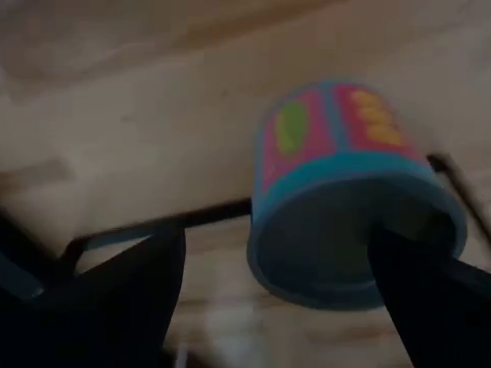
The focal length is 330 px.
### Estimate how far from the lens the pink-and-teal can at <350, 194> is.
9.4 centimeters

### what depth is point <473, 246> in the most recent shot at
17.9 centimeters

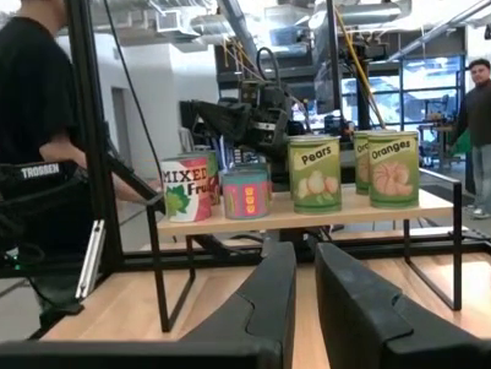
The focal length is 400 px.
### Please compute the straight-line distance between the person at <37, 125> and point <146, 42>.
467.8 centimeters

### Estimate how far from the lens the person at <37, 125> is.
88.8 centimeters

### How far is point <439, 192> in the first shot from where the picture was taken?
8.5 centimeters

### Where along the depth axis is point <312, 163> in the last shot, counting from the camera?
51.8 centimeters

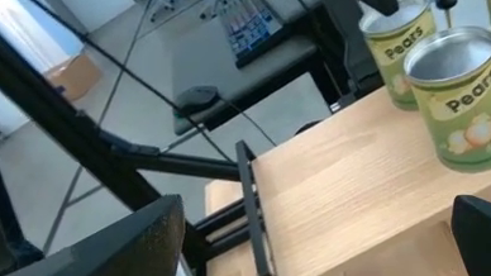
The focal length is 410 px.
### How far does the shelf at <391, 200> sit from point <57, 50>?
564.9 centimeters

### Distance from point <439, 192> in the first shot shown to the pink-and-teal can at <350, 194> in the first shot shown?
2.3 centimeters

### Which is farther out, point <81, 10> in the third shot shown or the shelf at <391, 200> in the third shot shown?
point <81, 10> in the third shot shown

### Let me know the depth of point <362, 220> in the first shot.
10.3 centimeters

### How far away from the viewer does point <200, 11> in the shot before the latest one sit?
492.0 centimeters

